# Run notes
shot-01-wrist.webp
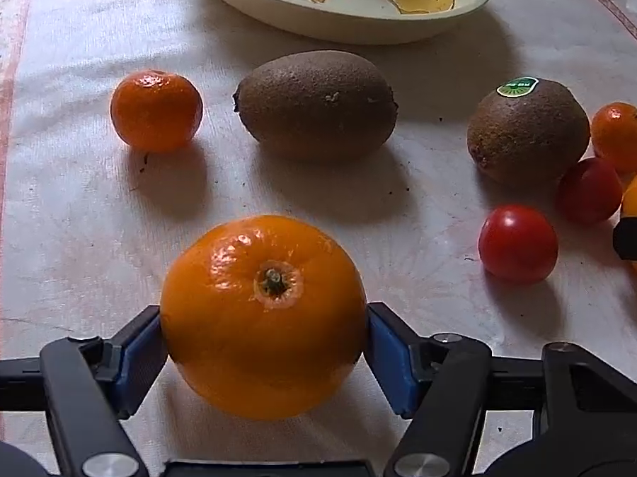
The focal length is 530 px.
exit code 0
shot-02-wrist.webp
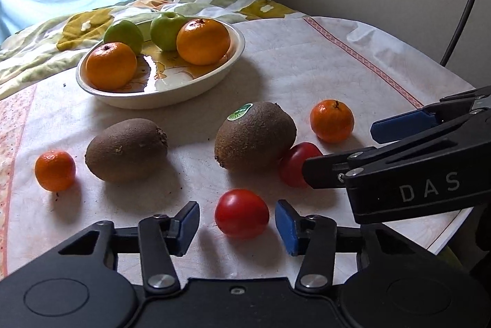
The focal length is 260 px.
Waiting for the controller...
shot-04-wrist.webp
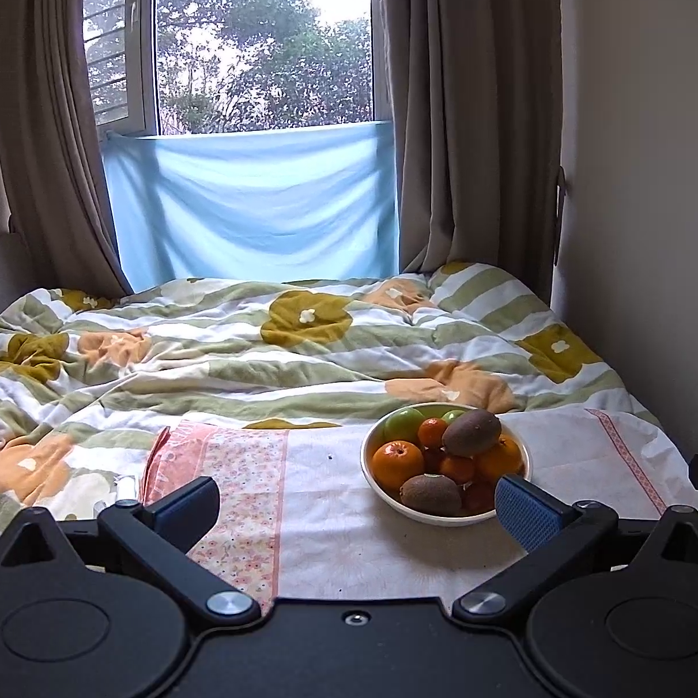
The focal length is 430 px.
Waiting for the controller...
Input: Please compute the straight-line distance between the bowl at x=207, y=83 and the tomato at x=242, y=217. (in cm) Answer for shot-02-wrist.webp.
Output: 13.9 centimetres
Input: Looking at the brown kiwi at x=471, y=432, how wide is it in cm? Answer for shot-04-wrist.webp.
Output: 4.7 centimetres
